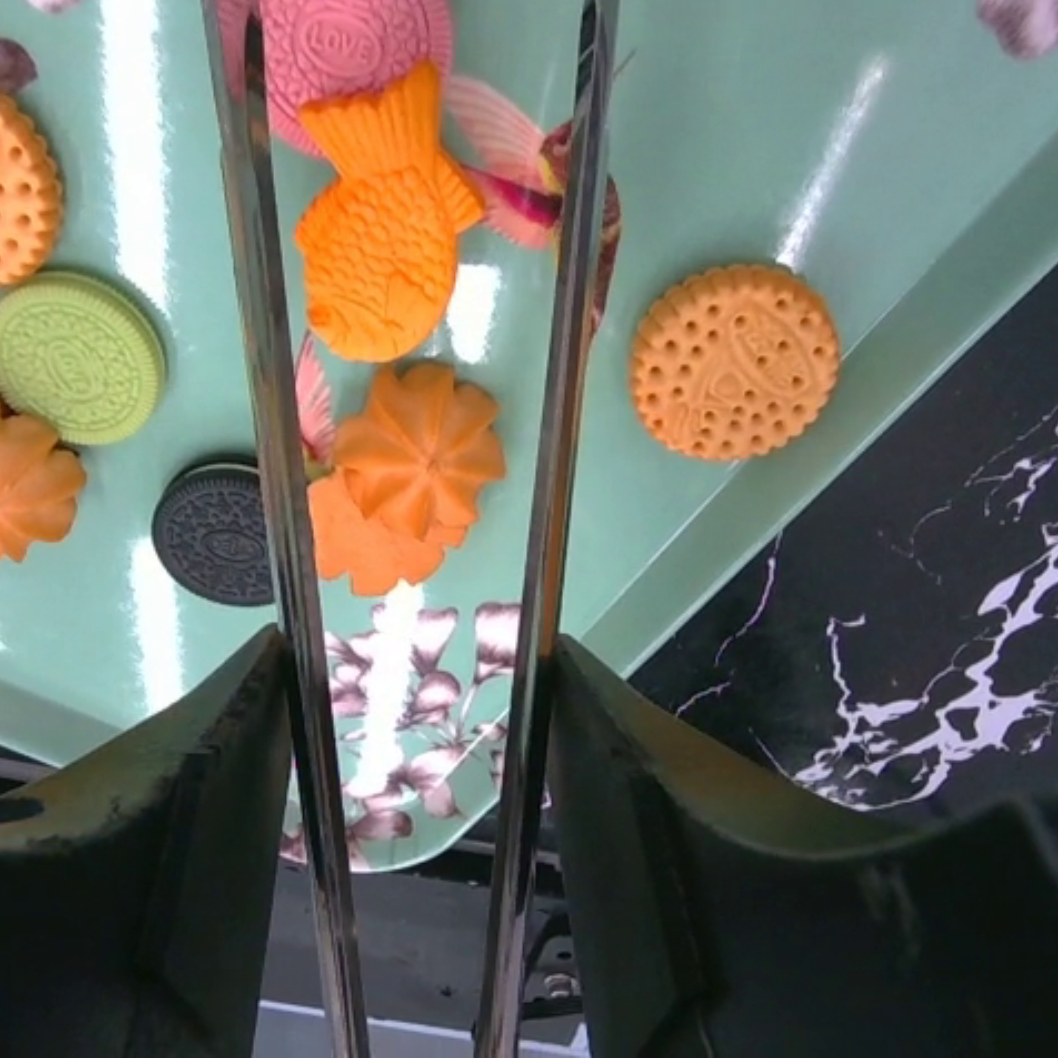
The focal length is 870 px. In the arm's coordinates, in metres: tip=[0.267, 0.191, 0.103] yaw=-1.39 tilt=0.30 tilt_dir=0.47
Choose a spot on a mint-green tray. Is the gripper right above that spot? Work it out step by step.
Mint-green tray: at (847, 136)
Spot straight below the gripper: (446, 451)
Offset right in the picture ≈ 0.083 m
Offset up in the picture ≈ 0.068 m
Picture right, in the arm's axes = (cos(yaw), sin(yaw)) = (cos(-1.39), sin(-1.39)) = (0.180, -0.984)
Picture up, in the arm's axes = (-sin(yaw), cos(yaw)) = (0.984, 0.180)
Move = offset right × picture right + offset up × picture up = 0.083 × (0.180, -0.984) + 0.068 × (0.984, 0.180) = (0.082, -0.069) m
New position = tip + move = (0.267, 0.191) + (0.082, -0.069) = (0.349, 0.122) m
Distance to move = √(0.082² + (-0.069)²) = 0.107 m
Lined up (within 0.02 m)? 0.107 ≥ 0.02, so no
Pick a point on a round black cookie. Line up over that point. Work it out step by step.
Round black cookie: at (210, 525)
Spot straight below the gripper: (446, 451)
Offset right in the picture ≈ -0.064 m
Offset up in the picture ≈ -0.029 m
Picture right, in the arm's axes = (cos(yaw), sin(yaw)) = (cos(-1.39), sin(-1.39)) = (0.180, -0.984)
Picture up, in the arm's axes = (-sin(yaw), cos(yaw)) = (0.984, 0.180)
Move = offset right × picture right + offset up × picture up = -0.064 × (0.180, -0.984) + (-0.029) × (0.984, 0.180) = (-0.040, 0.058) m
New position = tip + move = (0.267, 0.191) + (-0.040, 0.058) = (0.227, 0.249) m
Distance to move = √((-0.040)² + 0.058²) = 0.070 m
Already lined up (within 0.02 m)? 0.070 ≥ 0.02, so no
